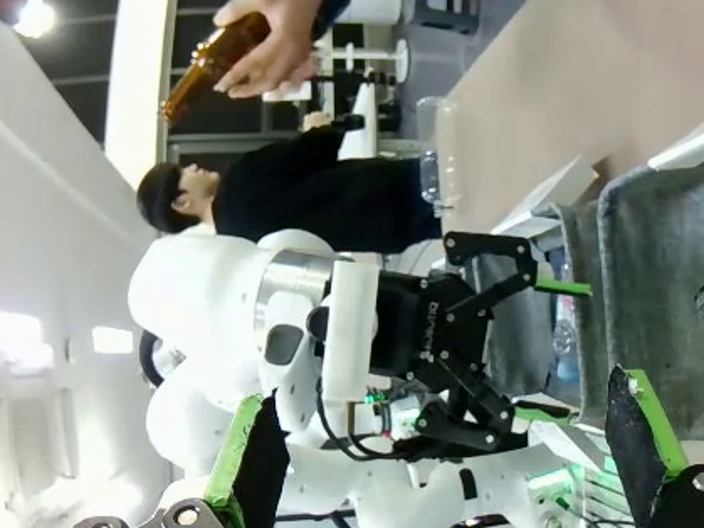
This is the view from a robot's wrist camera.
### The bare table at (637,26) and the spot at pixel (74,241): distance? Roughly is fine. Answer in a sentence.
The straight-line distance between the bare table at (637,26) and the spot at pixel (74,241) is 3.8 m.

### how far away is the bare table at (637,26) from the camera in this shot
Roughly is fine. Answer in a sentence.
The camera is separated from the bare table at (637,26) by 0.5 m.

### Tell me how far into the scene the spot at pixel (395,306) sits, measured from the camera. Roughly is fine. Answer in a sentence.
In this image, the depth of the spot at pixel (395,306) is roughly 0.3 m.

### Please tell me the depth of the spot at pixel (604,258) as seen from the camera. Roughly is fine. Answer in a sentence.
The estimated depth of the spot at pixel (604,258) from the camera is 0.5 m.

### what depth is the spot at pixel (74,241) at
Roughly is fine. Answer in a sentence.
The spot at pixel (74,241) appears at a camera distance of 3.7 m.

